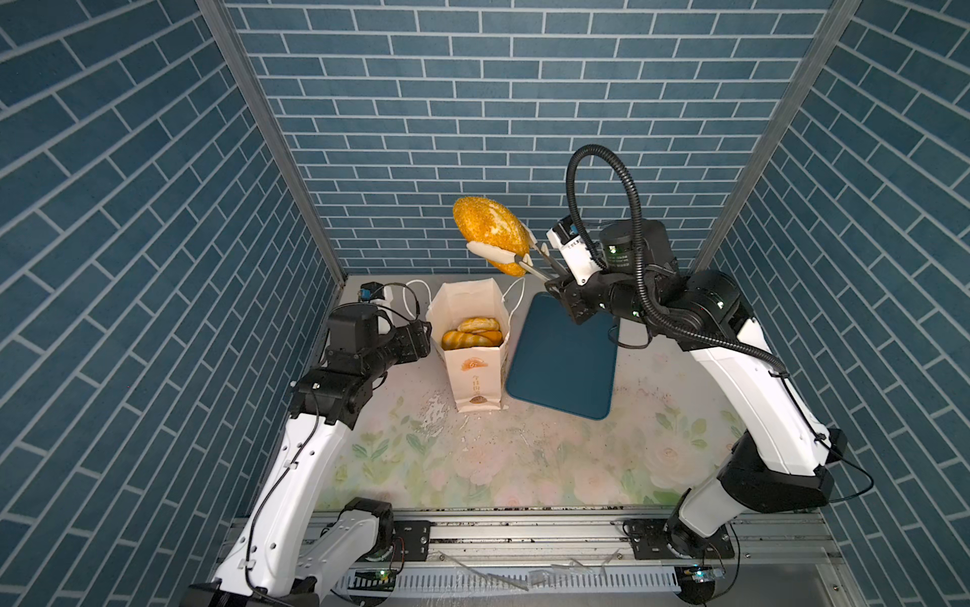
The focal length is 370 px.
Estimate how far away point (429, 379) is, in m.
1.00
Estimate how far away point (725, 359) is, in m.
0.39
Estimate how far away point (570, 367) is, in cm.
101.2
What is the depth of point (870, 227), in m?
0.68
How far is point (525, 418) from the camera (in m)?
0.93
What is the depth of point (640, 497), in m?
0.81
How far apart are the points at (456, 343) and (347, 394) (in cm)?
42.8
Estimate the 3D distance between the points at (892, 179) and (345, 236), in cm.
128.2
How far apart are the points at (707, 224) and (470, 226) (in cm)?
84.8
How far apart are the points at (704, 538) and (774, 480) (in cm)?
27.8
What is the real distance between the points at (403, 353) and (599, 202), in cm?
72.3
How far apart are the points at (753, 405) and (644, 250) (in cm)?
20.7
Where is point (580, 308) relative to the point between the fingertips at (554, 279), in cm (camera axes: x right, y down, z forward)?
2.5, 4.8, -8.7
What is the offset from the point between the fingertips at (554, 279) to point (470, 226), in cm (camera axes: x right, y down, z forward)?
-14.4, -9.5, 2.6
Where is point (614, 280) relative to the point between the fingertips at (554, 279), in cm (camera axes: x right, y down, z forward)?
4.8, 1.5, -17.7
